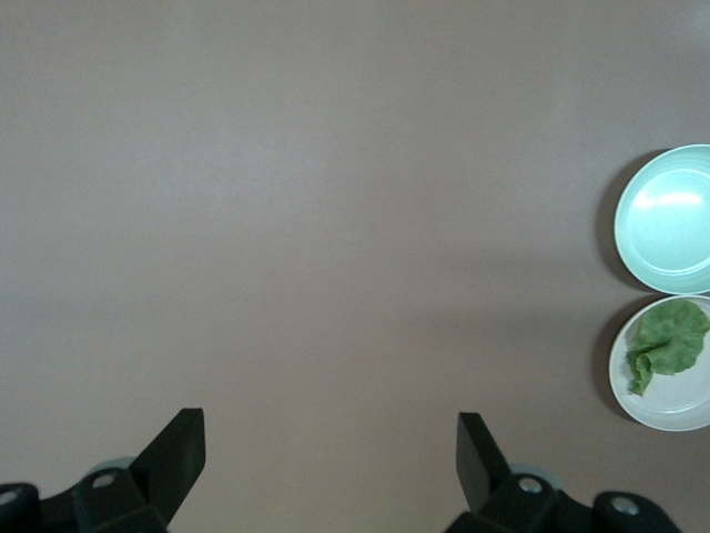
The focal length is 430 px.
Please verify whether the lens is less than 1300 mm from the pale green plate at column 666, row 218.
=> Yes.
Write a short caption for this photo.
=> A robot gripper faces a nearly empty surface with an aqua dish and a white dish holding a leafy green.
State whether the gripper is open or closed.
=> The gripper is open, with its two black fingers spread apart.
Is the camera more than 250 mm away from the lettuce at column 665, row 339?
=> Yes.
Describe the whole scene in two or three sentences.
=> A mostly bare, grayish-beige surface fills the view, with two round dishes at the right edge. The upper dish is pale aqua and looks empty, while the lower white one holds a green leaf that looks like lettuce. Two black gripper fingers reach in from the bottom of the photo.
